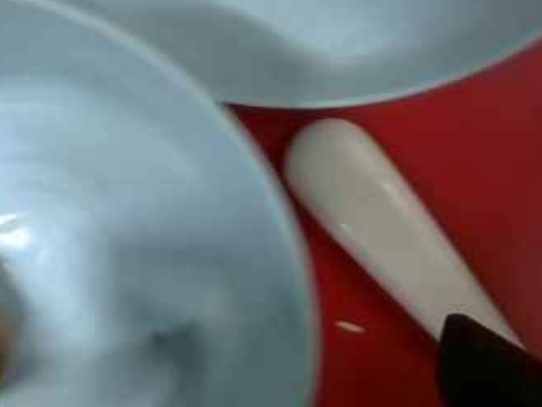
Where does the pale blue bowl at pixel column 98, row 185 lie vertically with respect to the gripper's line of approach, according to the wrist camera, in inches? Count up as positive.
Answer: 0.5
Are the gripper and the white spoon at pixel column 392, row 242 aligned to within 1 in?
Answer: Nope.
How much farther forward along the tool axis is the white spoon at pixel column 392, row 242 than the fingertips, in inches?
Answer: 1.4
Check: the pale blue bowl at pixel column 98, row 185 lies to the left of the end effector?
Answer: Yep.
